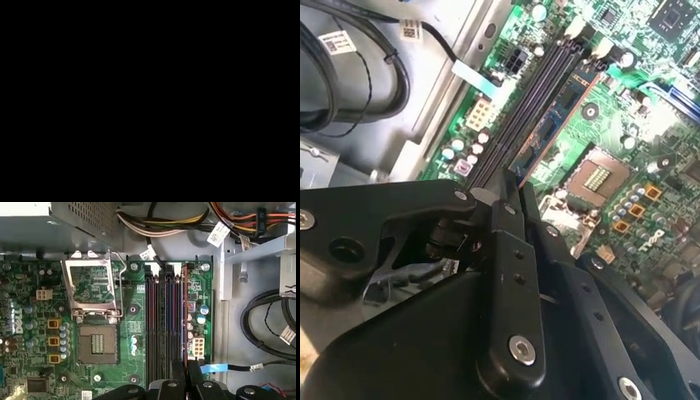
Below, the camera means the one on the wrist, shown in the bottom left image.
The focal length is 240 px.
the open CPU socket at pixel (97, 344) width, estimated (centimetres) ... 4
